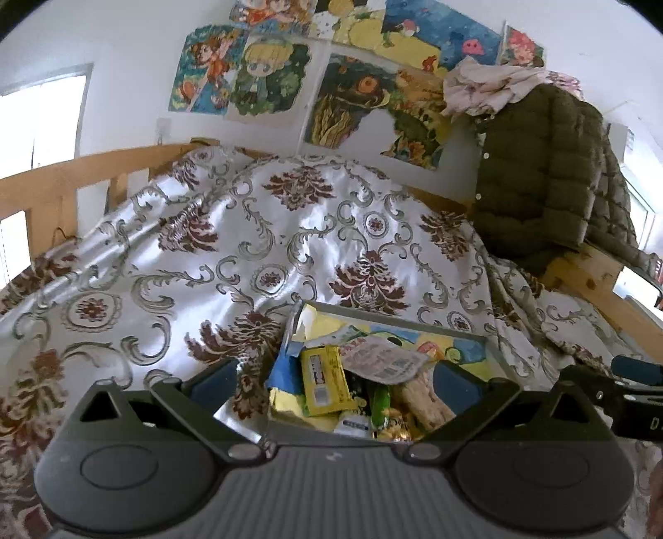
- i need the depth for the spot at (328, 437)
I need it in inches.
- around 10.4 in
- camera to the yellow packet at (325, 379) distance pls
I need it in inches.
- around 13.9 in
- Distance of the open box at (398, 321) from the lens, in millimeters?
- around 509 mm
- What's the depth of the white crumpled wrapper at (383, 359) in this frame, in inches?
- around 16.0 in
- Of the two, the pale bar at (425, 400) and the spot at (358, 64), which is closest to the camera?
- the pale bar at (425, 400)
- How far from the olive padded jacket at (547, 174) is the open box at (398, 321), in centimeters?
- around 66.1 cm
